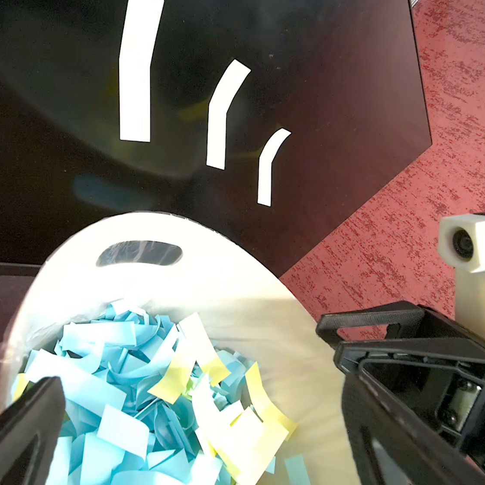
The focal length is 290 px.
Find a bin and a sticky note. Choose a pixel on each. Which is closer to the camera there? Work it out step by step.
Bin: pixel (216, 282), depth ≈ 30.4 cm
Sticky note: pixel (124, 431), depth ≈ 18.3 cm
Comparison: 18.3 < 30.4
Closer to the camera: sticky note
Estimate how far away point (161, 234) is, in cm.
25.4
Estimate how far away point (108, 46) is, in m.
0.164
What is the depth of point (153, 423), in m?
0.208
